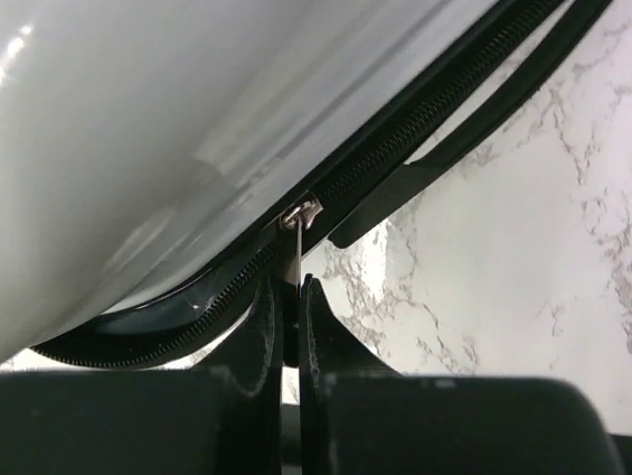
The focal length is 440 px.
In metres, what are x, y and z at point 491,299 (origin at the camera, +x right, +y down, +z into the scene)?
(0.105, 0.037, 0.265)

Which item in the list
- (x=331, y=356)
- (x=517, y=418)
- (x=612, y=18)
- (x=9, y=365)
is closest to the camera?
(x=517, y=418)

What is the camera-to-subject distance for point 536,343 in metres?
0.27

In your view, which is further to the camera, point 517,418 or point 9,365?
point 9,365

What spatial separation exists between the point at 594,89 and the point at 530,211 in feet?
0.25

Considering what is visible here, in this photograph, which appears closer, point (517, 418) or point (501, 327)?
point (517, 418)

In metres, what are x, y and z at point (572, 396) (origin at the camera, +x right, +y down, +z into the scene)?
(0.020, 0.012, 0.034)

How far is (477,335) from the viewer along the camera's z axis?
0.27 meters

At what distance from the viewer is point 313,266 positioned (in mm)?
264

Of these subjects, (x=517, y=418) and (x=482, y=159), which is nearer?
(x=517, y=418)

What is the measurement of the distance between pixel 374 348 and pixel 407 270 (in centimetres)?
5.2

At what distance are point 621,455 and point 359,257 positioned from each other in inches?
8.04

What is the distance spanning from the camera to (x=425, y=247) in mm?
262

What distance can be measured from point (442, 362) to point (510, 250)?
0.258 ft

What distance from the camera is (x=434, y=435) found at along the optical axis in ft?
0.10

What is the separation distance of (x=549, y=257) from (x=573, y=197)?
0.121 ft

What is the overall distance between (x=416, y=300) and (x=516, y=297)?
0.06 meters

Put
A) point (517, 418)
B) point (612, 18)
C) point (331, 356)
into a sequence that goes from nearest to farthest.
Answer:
point (517, 418) → point (331, 356) → point (612, 18)

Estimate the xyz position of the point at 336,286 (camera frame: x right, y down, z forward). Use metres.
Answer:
(0.012, 0.029, 0.265)

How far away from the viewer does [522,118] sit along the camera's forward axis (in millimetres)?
254

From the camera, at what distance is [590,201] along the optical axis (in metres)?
0.26

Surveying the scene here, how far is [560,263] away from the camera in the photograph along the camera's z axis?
0.26 meters

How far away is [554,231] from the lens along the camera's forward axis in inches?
10.27
